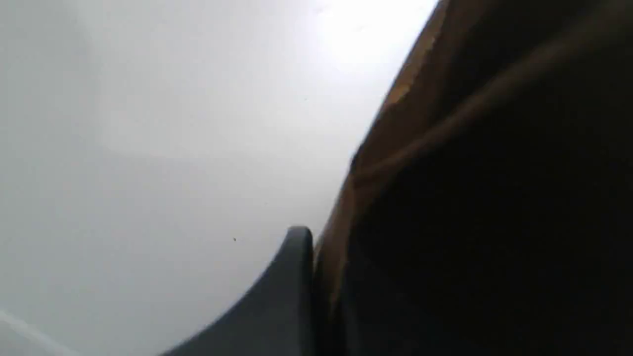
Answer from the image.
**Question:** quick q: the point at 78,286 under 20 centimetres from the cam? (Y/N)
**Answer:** N.

